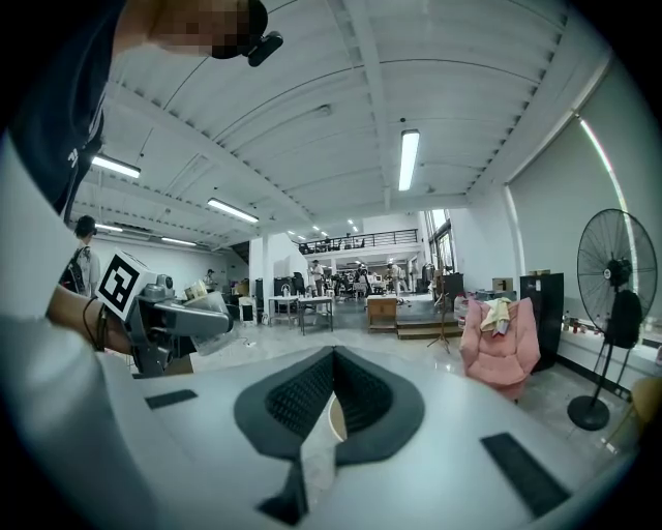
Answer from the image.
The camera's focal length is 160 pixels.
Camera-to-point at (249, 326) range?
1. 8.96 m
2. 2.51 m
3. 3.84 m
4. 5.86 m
3. 3.84 m
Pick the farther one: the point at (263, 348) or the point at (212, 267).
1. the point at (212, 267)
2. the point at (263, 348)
1. the point at (212, 267)
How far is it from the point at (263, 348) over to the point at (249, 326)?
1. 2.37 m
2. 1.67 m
2. 1.67 m
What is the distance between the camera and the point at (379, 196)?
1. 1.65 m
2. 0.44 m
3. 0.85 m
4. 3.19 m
4. 3.19 m
